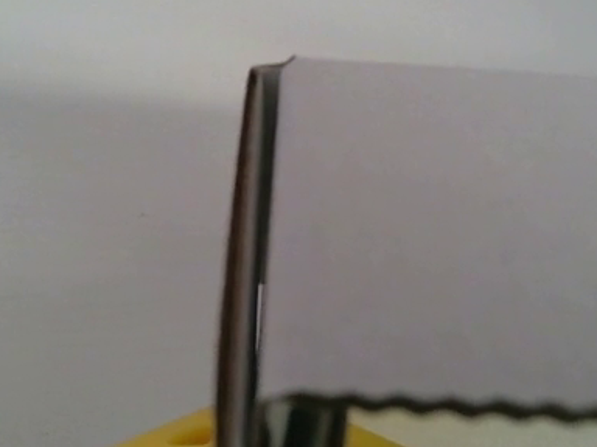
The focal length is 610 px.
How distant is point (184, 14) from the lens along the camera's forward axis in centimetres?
29.6

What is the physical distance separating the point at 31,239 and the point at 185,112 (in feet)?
0.30

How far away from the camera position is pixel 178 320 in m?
0.23

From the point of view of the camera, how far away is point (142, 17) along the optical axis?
0.928 ft

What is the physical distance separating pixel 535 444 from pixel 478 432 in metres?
0.03

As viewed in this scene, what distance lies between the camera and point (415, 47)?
366 millimetres

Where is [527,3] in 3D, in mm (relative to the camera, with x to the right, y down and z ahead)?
(166, -160, 450)

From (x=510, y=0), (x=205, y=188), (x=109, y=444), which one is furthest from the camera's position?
(x=510, y=0)

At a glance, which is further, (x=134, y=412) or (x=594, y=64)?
(x=594, y=64)

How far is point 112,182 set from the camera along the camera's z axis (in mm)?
238

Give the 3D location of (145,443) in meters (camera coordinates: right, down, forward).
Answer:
(-0.020, 0.028, 0.077)

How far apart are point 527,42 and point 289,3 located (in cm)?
18.5

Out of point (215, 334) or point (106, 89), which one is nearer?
point (215, 334)

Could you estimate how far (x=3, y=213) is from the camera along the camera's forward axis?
213mm

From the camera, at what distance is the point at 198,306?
231mm

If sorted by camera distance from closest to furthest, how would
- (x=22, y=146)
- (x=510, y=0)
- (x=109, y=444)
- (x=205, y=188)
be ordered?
(x=109, y=444) → (x=22, y=146) → (x=205, y=188) → (x=510, y=0)

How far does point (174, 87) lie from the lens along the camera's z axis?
273 mm

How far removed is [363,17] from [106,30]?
15.5 centimetres

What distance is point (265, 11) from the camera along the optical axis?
32.3cm

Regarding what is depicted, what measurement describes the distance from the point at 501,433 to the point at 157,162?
187mm

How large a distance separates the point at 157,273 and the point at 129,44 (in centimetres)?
11.3

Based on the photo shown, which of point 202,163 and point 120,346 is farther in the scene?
point 202,163

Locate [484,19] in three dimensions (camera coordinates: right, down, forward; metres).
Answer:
(0.124, -0.137, 0.414)
